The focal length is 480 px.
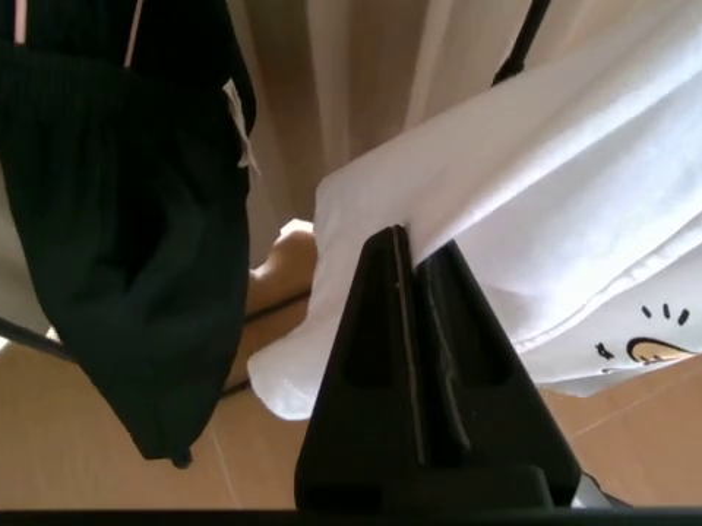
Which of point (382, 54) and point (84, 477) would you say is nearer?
point (382, 54)

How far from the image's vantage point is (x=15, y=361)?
128.4 centimetres

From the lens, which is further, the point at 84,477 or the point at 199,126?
the point at 84,477

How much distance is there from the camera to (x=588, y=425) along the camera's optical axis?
120.0 cm

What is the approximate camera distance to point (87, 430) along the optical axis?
48.01 inches

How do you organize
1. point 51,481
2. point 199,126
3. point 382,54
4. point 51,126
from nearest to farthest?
point 51,126 → point 199,126 → point 382,54 → point 51,481

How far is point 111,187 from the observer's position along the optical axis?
0.951 feet

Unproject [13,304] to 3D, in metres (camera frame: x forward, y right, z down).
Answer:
(1.051, -0.731, 0.090)

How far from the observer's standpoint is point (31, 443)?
3.956 ft

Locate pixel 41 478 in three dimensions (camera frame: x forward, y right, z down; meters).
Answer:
(1.175, -0.753, 0.527)

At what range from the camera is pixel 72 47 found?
311mm

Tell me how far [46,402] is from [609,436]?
1459 millimetres

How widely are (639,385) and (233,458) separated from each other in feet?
3.583

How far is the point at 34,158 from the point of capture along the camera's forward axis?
247 mm

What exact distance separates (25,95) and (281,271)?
1159mm

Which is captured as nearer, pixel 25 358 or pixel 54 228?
pixel 54 228

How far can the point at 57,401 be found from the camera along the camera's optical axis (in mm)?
1246

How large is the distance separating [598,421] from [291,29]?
3.853 feet

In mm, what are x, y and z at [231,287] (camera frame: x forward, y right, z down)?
(518, -128, 26)

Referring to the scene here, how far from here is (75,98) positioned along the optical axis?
25.4cm

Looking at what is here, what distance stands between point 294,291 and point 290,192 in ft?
0.995

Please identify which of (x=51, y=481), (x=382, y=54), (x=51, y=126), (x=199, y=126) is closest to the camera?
(x=51, y=126)

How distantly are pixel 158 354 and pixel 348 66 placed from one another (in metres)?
0.628
